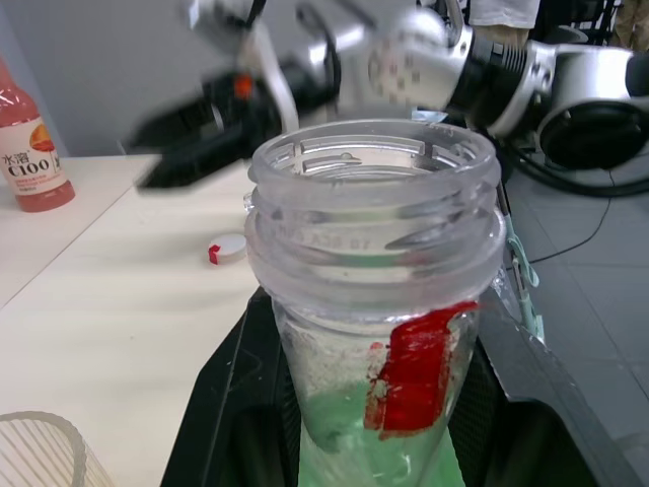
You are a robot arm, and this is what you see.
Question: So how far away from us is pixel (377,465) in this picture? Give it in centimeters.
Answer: Around 6.8 cm

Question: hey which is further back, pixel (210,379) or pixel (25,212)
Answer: Pixel (25,212)

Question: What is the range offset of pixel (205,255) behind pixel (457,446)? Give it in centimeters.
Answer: Around 31.9 cm

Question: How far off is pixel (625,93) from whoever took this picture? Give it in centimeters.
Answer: Around 24.9 cm

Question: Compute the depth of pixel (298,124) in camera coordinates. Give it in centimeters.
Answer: Around 26.8 cm

